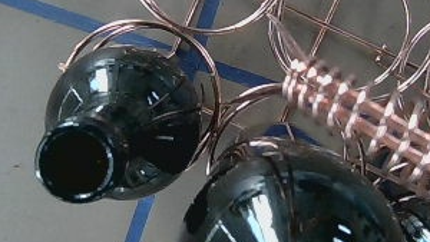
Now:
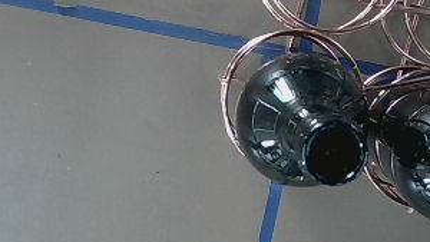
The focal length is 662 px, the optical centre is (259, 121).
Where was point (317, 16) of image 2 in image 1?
[213, 17]
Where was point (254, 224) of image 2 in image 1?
[117, 236]
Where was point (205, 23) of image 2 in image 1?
[88, 10]
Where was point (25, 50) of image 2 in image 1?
out of view
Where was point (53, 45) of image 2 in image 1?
out of view
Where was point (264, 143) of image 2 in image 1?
hidden
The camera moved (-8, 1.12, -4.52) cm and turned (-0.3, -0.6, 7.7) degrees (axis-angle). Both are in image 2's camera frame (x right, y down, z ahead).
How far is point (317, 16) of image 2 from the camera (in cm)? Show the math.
In image 1: (213, 17)
Lens distortion: small
Without the rotation = (213, 17) rotated by (0.3, 0.6, -7.7) degrees = (206, 20)
Parallax in x = 206 − 317 = -111 px
Pixels from centre = 206 − 259 = -53 px
Depth = (focal length × move right − pixels from centre × move ahead) / parallax = (662 × (-8) − (-53) × (-4.52)) / (-111) = (-5296 − 239.56) / (-111) = -5535.56 / (-111) = 49.9 cm
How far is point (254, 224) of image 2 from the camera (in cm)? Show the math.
In image 1: (117, 236)
Lens distortion: small
Without the rotation = (117, 236) rotated by (0.3, 0.6, -7.7) degrees = (141, 250)
Parallax in x = 141 − 254 = -113 px
Pixels from centre = 141 − 259 = -118 px
Depth = (focal length × move right − pixels from centre × move ahead) / parallax = (662 × (-8) − (-118) × (-4.52)) / (-113) = (-5296 − 533.36) / (-113) = -5829.36 / (-113) = 51.6 cm
